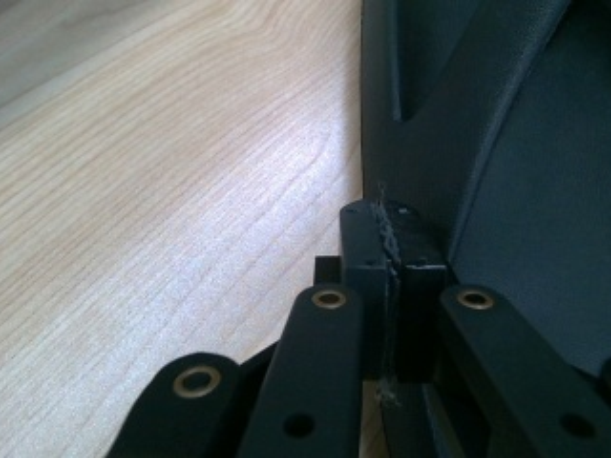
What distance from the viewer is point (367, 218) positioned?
0.325 feet

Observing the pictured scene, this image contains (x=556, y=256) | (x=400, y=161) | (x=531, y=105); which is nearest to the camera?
(x=400, y=161)

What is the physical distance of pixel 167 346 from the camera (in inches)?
4.79

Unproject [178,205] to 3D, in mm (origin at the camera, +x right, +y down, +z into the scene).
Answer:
(-40, -8, 135)

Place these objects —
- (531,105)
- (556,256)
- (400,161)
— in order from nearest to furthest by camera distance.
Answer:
1. (400,161)
2. (556,256)
3. (531,105)

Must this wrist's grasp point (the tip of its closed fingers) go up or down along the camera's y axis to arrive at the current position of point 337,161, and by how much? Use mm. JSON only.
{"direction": "up", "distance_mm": 26}

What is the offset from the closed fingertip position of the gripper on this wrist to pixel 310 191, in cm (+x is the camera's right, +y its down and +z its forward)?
(-1.6, -1.4, 2.9)

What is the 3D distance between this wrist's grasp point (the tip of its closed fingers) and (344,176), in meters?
0.038

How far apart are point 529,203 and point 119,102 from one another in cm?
14.7

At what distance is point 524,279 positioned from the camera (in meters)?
0.131

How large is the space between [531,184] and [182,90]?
13.0 centimetres

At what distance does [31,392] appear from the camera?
11.6cm

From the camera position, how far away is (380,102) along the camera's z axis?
12.9cm

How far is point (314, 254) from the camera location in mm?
134

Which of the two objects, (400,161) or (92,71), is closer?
(400,161)

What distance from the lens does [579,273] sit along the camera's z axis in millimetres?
135

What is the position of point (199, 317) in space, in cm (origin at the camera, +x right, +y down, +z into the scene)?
(-3.1, 2.6, 12.5)

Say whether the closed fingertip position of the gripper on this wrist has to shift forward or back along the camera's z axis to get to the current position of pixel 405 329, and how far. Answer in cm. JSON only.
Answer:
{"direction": "back", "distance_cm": 3.0}

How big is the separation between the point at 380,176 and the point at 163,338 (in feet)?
0.259

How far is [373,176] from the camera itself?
0.433 feet

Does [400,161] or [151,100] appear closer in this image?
[400,161]

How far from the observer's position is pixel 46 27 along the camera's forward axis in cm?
15.0

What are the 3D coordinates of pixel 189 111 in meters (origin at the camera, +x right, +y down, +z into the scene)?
(-0.039, -0.040, 0.145)

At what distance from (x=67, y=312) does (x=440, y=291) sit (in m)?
0.104

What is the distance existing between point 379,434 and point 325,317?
49 millimetres

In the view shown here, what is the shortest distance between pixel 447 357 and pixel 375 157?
0.074 metres

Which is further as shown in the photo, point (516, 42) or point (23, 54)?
point (23, 54)
